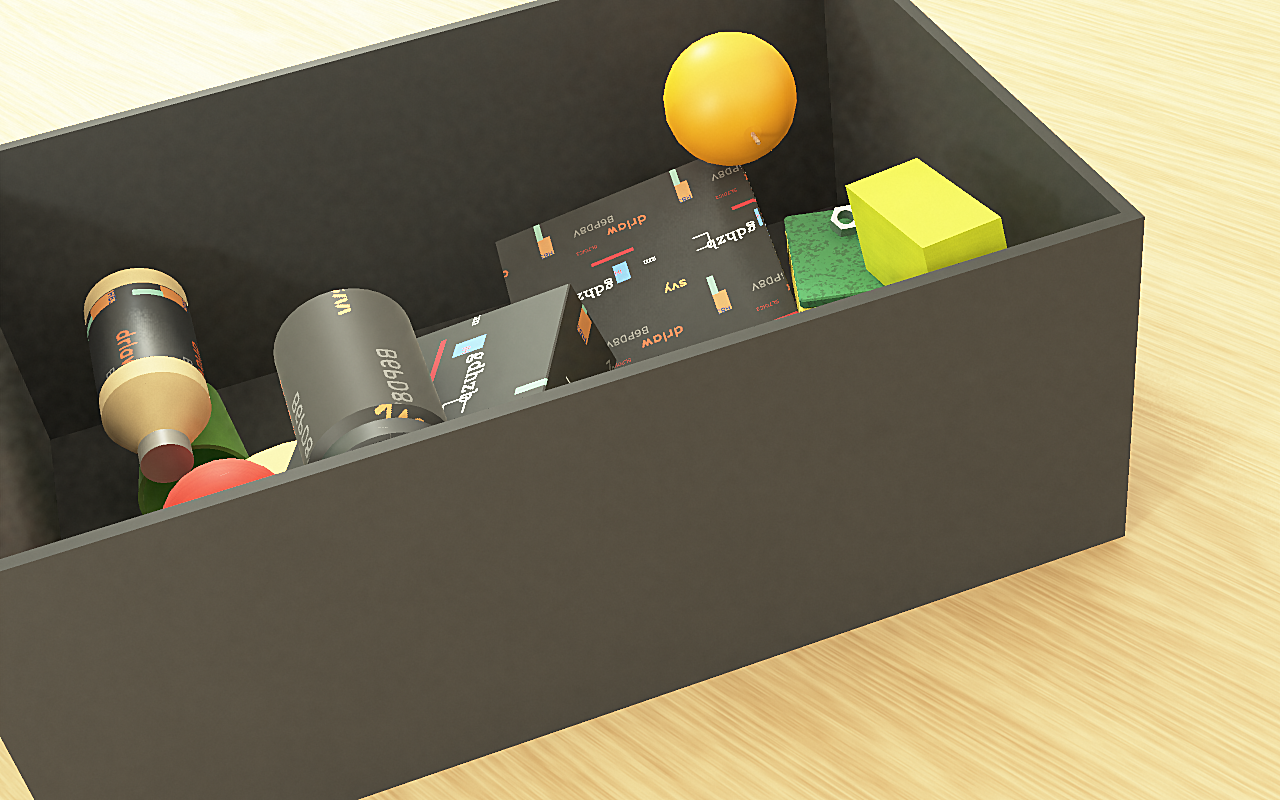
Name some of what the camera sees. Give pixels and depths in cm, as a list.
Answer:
- nut [841,227]: 105.5 cm

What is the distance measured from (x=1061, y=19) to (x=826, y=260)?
563 millimetres

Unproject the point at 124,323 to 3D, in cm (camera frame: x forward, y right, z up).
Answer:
(106.1, -30.7, 4.6)

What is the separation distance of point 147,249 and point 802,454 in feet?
1.614

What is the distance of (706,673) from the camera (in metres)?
0.973

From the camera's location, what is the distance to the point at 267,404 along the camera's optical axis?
3.982ft

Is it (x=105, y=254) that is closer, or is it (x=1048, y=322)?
(x=1048, y=322)

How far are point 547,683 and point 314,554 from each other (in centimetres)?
16.4

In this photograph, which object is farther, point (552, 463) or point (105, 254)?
point (105, 254)

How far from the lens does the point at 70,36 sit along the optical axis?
1709mm

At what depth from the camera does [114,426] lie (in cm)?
103.2

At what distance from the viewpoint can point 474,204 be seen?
121.5 cm

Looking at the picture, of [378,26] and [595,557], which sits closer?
[595,557]

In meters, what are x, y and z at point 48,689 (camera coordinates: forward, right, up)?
(0.832, -0.277, -0.135)

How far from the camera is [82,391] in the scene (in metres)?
1.201

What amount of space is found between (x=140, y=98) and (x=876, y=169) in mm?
726

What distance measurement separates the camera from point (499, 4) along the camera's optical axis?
1646 mm

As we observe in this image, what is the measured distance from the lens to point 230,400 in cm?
122.3
